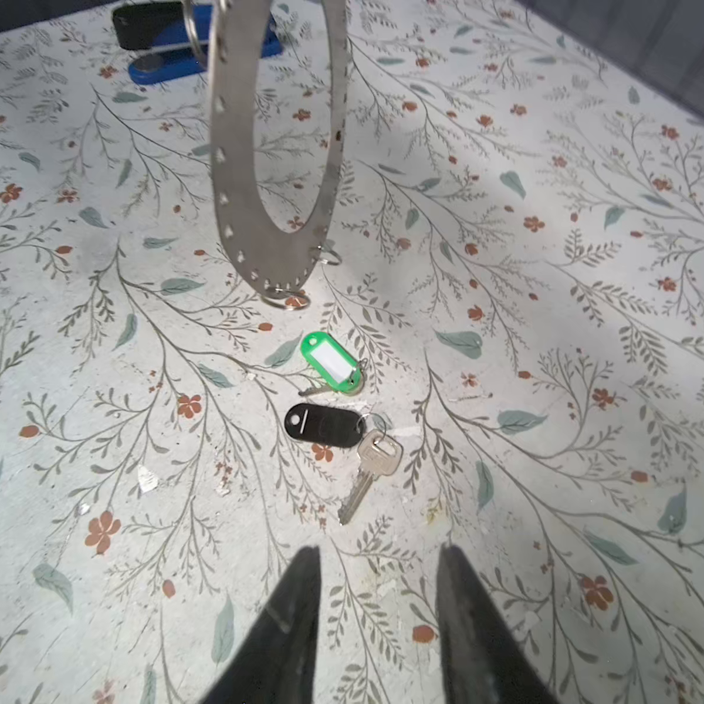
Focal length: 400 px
which closer to hand, the silver key located at (379, 450) or the green tag located at (321, 350) - the silver key
fingertip distance (the black tag located at (313, 423)) - 6 inches
